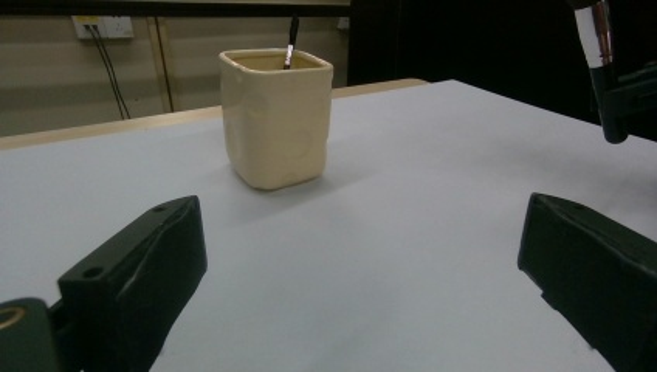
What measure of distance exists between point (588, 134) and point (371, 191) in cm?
39.7

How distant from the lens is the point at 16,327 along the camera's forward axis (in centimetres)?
5.2

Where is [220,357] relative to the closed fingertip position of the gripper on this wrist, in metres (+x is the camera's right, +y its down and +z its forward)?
(-0.067, 0.083, 0.063)

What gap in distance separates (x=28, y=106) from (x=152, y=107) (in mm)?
388

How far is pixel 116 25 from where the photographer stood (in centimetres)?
117.0

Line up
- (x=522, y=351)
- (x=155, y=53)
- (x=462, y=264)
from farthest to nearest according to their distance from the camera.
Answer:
(x=155, y=53), (x=462, y=264), (x=522, y=351)

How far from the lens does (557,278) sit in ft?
0.261

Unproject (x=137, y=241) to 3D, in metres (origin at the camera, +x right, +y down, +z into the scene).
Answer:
(-0.039, 0.011, 0.069)

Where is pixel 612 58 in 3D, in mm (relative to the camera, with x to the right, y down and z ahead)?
(231, -104, 272)

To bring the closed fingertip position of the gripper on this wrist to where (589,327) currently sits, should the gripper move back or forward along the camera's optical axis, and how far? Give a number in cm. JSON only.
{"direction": "back", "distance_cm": 4.2}

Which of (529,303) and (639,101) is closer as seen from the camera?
(529,303)

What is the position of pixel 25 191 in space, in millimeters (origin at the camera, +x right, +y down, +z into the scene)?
(-258, 5, 283)

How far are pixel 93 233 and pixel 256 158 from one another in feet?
0.435

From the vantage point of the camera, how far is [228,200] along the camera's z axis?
0.965ft

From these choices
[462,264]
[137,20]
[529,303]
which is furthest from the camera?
[137,20]

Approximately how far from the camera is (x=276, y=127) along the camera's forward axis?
0.891 feet

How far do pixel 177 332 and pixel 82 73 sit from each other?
1344 millimetres

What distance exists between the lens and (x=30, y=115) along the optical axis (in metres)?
1.130

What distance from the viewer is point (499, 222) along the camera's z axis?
0.299m

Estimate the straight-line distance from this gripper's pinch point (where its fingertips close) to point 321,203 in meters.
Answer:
0.189

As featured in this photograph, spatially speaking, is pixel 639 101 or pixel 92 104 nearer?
pixel 639 101

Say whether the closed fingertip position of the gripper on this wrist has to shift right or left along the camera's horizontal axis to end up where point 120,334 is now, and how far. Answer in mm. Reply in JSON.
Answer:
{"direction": "left", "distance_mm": 47}

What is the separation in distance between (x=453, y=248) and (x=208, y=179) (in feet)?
0.747

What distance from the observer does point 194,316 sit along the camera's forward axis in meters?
0.196

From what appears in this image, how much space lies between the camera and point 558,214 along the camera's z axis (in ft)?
0.259

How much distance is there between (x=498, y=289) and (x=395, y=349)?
9.3 cm

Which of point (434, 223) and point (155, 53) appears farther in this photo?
point (155, 53)
